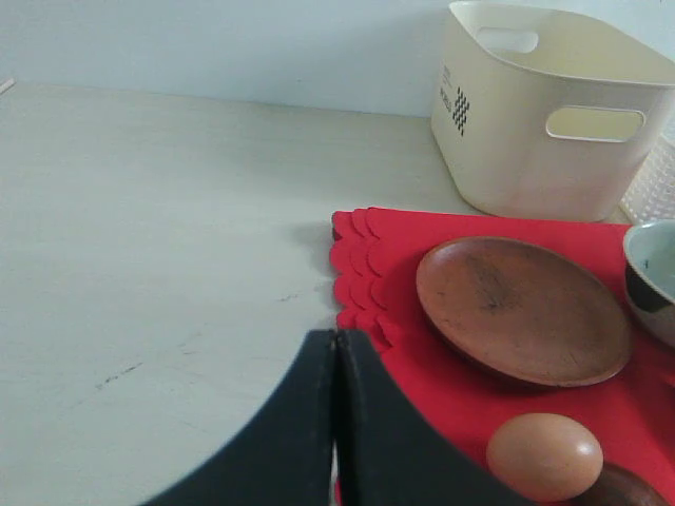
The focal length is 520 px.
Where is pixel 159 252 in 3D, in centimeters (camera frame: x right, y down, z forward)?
(-13.7, 1.8, 40.5)

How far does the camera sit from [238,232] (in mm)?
435

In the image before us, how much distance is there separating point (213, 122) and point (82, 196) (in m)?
0.19

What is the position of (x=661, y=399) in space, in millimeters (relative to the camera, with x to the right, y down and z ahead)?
(203, 105, 325)

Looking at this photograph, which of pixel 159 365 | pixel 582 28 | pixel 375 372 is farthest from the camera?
pixel 582 28

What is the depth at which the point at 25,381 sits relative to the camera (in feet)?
1.00

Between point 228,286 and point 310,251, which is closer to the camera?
point 228,286

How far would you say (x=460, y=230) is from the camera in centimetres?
44.1

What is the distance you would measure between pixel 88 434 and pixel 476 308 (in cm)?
25.4

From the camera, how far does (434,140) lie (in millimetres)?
611

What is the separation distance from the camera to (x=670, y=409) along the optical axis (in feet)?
1.05

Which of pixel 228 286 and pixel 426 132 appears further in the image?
pixel 426 132

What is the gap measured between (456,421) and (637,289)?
15.9 centimetres

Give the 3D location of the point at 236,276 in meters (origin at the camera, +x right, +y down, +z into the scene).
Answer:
(-0.074, 0.035, 0.390)

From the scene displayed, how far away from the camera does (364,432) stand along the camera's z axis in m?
0.08

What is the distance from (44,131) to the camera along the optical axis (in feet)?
1.79

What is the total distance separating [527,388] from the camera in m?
0.32

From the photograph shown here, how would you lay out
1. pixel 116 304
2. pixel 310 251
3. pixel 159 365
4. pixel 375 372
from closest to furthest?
pixel 375 372, pixel 159 365, pixel 116 304, pixel 310 251

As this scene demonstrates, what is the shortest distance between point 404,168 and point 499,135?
4.97 inches

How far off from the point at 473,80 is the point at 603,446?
0.31 metres

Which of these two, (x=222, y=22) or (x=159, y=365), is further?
(x=222, y=22)

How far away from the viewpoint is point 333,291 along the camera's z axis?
0.38 meters
